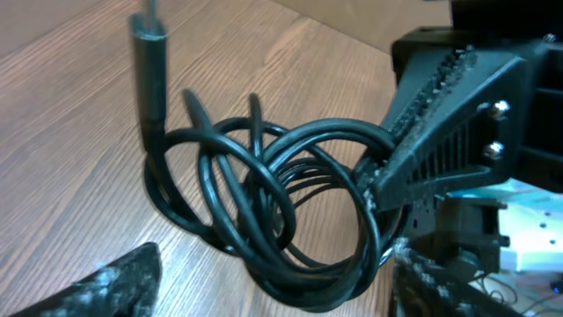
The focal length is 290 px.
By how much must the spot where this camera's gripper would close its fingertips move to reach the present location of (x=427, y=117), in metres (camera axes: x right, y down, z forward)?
(0.061, -0.051, 0.023)

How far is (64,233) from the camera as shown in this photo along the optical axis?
366 millimetres

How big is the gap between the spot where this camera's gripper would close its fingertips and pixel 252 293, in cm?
32.6

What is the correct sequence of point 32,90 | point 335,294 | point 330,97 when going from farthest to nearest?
1. point 330,97
2. point 32,90
3. point 335,294

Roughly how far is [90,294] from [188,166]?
413mm

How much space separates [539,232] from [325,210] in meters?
0.267

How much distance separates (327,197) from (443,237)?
0.193m

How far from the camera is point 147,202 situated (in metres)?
0.413

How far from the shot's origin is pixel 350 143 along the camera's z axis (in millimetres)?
569

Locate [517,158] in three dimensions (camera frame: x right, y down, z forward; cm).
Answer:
(11.2, 0.0, 13.4)

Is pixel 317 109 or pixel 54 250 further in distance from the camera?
pixel 317 109

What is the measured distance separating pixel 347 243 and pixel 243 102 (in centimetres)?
32.2

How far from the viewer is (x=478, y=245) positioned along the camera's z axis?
0.314m

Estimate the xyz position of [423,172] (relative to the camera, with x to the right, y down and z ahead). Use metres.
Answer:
(0.062, 0.006, 0.124)

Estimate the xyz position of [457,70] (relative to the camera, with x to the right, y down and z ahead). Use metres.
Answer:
(0.077, -0.039, 0.125)

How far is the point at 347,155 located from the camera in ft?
1.812

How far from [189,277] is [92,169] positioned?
8.52 inches

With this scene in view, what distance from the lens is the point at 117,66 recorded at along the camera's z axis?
53.4cm

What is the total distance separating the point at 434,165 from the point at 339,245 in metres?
0.353

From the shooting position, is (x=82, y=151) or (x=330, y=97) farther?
(x=330, y=97)

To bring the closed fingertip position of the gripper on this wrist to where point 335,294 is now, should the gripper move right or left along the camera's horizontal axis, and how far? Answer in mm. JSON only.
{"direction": "right", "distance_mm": 22}

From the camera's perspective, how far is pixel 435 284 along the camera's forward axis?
0.073 m

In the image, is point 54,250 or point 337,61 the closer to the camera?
point 54,250

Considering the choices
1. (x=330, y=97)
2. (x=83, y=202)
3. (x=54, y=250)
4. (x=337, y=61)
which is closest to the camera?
(x=54, y=250)

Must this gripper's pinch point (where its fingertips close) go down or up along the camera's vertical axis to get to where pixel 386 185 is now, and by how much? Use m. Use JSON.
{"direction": "up", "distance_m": 0.023}

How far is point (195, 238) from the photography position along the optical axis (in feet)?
1.324

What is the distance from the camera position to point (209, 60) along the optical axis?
601mm
